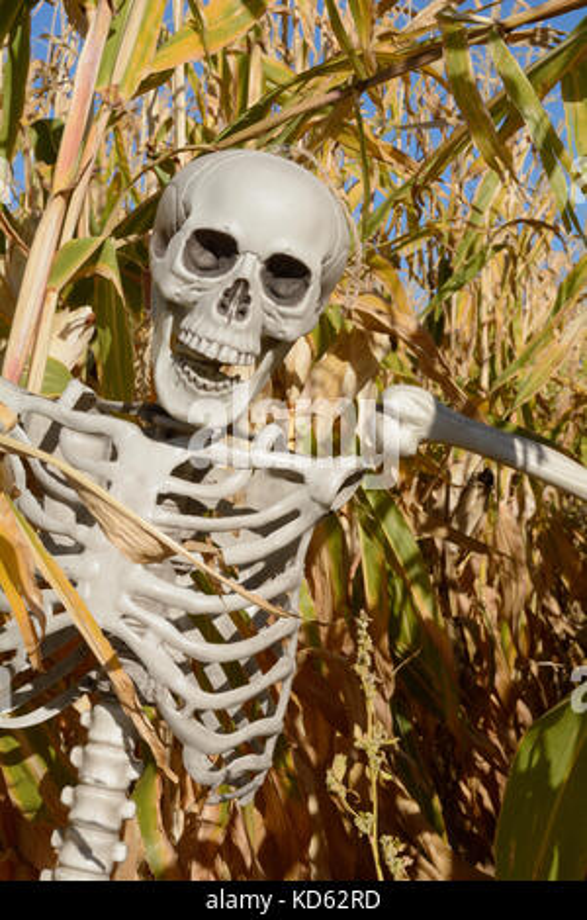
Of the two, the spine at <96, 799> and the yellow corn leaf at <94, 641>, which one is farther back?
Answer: The spine is more distant.
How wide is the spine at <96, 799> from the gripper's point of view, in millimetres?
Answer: Roughly 55 millimetres.
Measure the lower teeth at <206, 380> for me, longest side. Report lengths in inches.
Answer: Around 1.8 inches, longest side.
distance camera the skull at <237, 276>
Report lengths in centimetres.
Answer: The depth is 110.5 centimetres.
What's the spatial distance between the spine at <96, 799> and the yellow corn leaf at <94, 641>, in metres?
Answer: Looks like 0.207 metres.
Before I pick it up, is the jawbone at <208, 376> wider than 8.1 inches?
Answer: no
